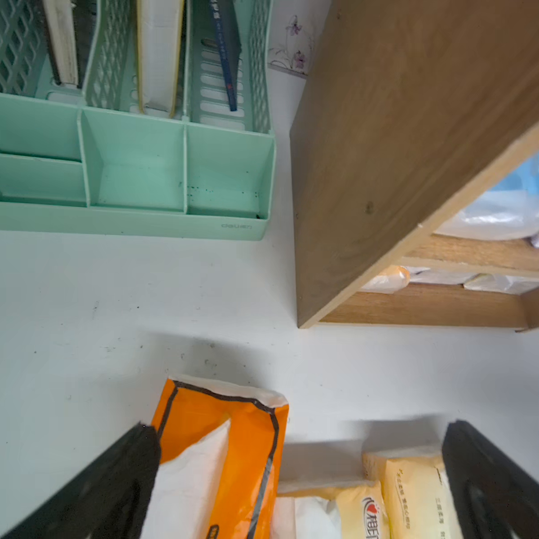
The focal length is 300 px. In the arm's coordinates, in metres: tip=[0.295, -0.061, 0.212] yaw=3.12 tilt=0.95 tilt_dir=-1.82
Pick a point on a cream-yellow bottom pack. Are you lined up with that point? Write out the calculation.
Cream-yellow bottom pack: at (411, 474)
Spot straight below the gripper: (246, 428)
Offset right in the picture ≈ 0.143 m
Offset up in the picture ≈ -0.034 m
Picture right, in the arm's axes = (cos(yaw), sin(yaw)) = (cos(3.12), sin(3.12)) = (-1.000, 0.022)
Picture up, in the arm's axes = (-sin(yaw), cos(yaw)) = (-0.022, -1.000)
Move = offset right · picture right + offset up · picture up = 0.143 · (-1.000, 0.022) + (-0.034) · (-0.022, -1.000) = (-0.142, 0.037) m
Target = tip + move = (0.295, -0.061) + (-0.142, 0.037) = (0.153, -0.024) m
Length of the move = √((-0.142)² + 0.037²) = 0.147 m
Lined up (within 0.02 m)? 0.147 ≥ 0.02, so no
